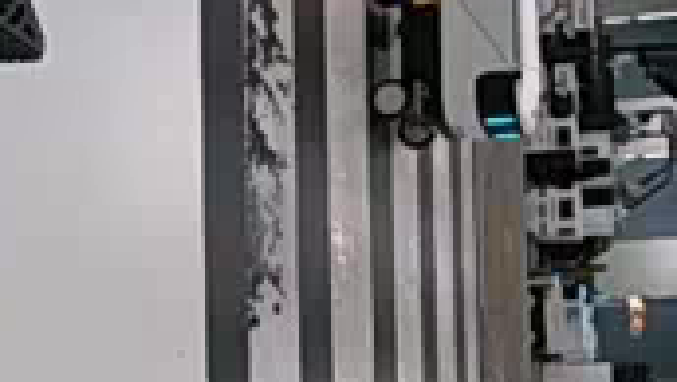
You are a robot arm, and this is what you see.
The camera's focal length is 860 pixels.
Input: how far away is pixel x=438, y=340 from the camera in this shot
Output: Approximately 4.84 m
Input: how far away is pixel x=663, y=261 from the camera in this shot
Output: Approximately 11.47 m
Input: how far away is pixel x=596, y=104 from the camera in this shot
Output: Approximately 9.50 m
Input: how far away is pixel x=387, y=352 from the camera in this shot
Output: Approximately 3.84 m
Input: how far away is pixel x=427, y=64 from the camera in this shot
Output: Approximately 3.82 m
Input: how far away is pixel x=265, y=72 from the camera in this shot
Output: Approximately 2.72 m
Input: Depth of pixel x=647, y=230 from the viewer?
Output: Approximately 11.65 m
